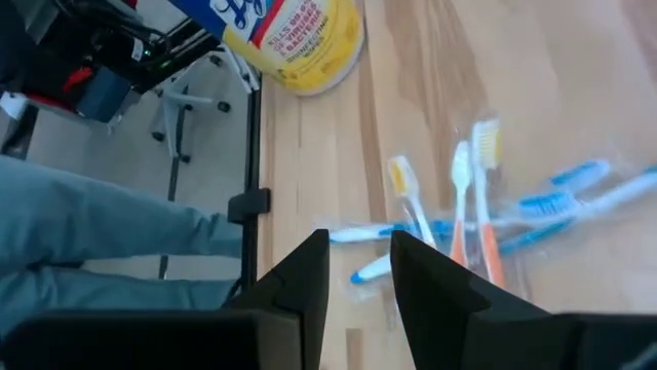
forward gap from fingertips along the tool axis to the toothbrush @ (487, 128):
109 mm
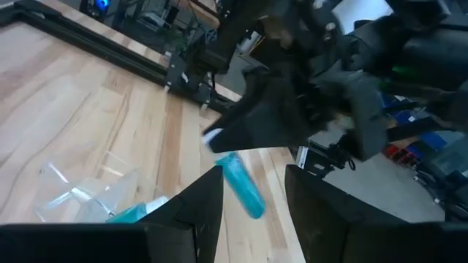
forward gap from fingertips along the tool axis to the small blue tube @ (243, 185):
85 mm
